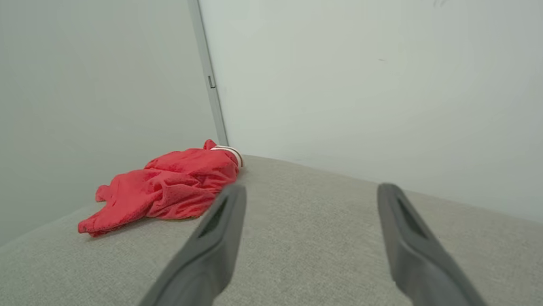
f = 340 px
- point (334, 41) z distance from camera: 672 mm
- farther from camera (point (510, 96) vs point (514, 296)): Point (510, 96)
- direct distance point (510, 96)–point (359, 32): 287 mm
- point (281, 88) compared to point (201, 111), nearer: Point (281, 88)
- distance camera to point (359, 32): 626 mm
